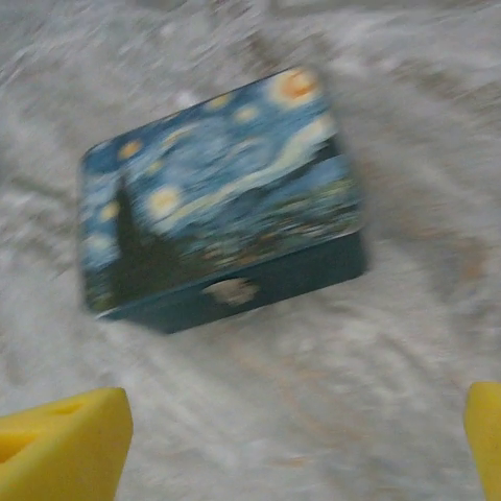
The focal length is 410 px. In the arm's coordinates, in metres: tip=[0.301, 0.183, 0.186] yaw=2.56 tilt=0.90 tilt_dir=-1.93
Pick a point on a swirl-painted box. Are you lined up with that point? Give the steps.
Swirl-painted box: at (221, 209)
Spot straight below the gripper: (373, 424)
Gap right in the picture ≈ -0.069 m
Gap up in the picture ≈ 0.116 m
Picture right, in the arm's axes = (cos(yaw), sin(yaw)) = (cos(2.56), sin(2.56)) = (-0.836, 0.549)
Picture up, in the arm's axes = (-sin(yaw), cos(yaw)) = (-0.549, -0.836)
Move = gap right * picture right + gap up * picture up = -0.069 * (-0.836, 0.549) + 0.116 * (-0.549, -0.836) = (-0.006, -0.135) m
Goal = tip + move = (0.301, 0.183) + (-0.006, -0.135) = (0.295, 0.048) m
Length of the move = sqrt((-0.006)^2 + (-0.135)^2) = 0.135 m
Lined up (within 0.02 m)? 0.135 >= 0.02, so no
